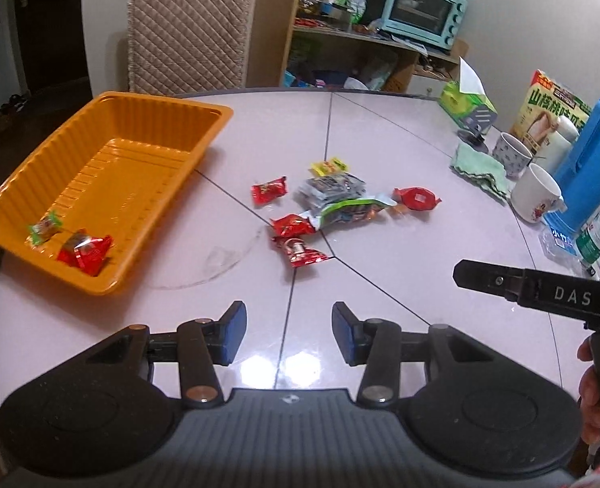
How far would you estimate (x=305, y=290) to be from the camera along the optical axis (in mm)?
284

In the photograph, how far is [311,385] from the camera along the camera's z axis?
22.9 centimetres

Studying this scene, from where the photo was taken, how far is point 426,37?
1.020m

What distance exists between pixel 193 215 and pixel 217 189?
4.8 cm

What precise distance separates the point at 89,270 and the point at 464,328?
38.2cm

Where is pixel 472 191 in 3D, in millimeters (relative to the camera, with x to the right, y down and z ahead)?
(301, -89, 456)

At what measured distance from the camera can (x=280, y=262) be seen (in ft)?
0.978

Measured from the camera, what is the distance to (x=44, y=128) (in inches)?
56.62

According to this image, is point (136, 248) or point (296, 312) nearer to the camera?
point (136, 248)

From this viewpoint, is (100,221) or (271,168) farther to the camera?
(271,168)

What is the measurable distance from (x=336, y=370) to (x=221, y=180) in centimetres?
25.3

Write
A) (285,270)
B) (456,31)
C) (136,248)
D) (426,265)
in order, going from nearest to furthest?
1. (136,248)
2. (285,270)
3. (426,265)
4. (456,31)

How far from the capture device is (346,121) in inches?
19.87

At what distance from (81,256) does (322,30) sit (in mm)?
971

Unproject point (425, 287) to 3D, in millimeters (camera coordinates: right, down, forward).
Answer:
(140, 49, 312)

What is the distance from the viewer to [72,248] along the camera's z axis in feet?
0.705

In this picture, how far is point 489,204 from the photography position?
0.443m

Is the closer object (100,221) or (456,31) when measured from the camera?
(100,221)

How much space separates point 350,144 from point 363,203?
173 millimetres

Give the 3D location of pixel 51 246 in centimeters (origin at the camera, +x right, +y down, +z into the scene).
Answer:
(-27.0, 0.5, 24.3)

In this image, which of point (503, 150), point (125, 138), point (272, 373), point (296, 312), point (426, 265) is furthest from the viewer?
point (503, 150)

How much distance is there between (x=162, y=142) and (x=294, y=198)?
0.200 metres

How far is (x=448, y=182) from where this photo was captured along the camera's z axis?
1.487 ft
